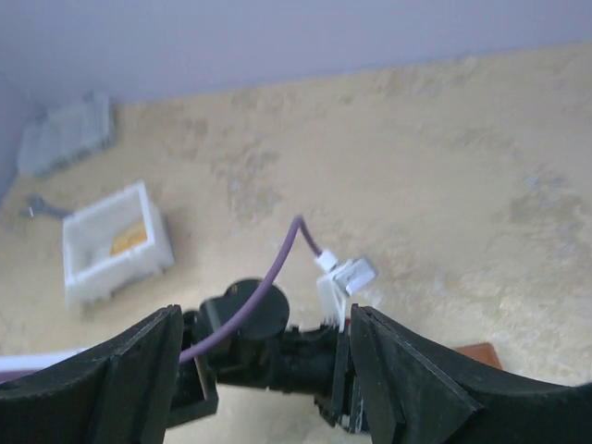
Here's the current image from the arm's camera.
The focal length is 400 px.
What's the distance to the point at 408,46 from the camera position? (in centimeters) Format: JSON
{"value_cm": 66.6}
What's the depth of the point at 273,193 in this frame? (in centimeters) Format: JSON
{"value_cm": 61.3}
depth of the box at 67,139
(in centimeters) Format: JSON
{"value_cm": 80.1}
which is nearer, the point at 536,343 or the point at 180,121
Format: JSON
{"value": "point at 536,343"}
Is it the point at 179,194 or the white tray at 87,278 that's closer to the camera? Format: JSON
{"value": "white tray at 87,278"}
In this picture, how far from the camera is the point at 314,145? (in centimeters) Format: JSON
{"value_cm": 64.1}
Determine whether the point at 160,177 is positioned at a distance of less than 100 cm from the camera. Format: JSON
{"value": true}
